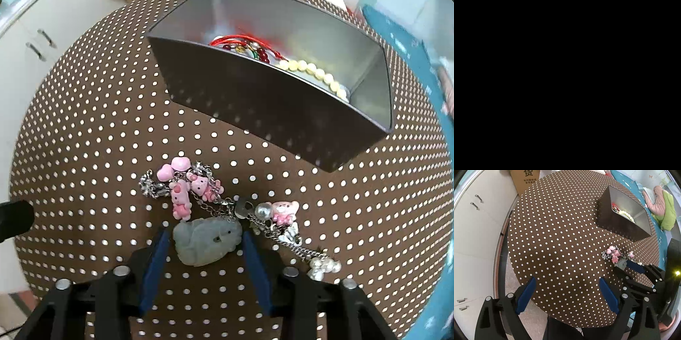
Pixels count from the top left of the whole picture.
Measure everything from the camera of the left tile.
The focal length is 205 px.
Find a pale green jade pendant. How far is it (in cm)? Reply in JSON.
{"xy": [206, 239], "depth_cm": 11.5}
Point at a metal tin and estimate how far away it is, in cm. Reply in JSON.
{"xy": [255, 98], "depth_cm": 10.0}
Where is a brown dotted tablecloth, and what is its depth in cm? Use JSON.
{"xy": [89, 131], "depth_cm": 15.5}
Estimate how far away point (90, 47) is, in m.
0.186
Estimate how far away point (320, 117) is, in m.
0.084
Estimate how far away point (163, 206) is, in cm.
13.3
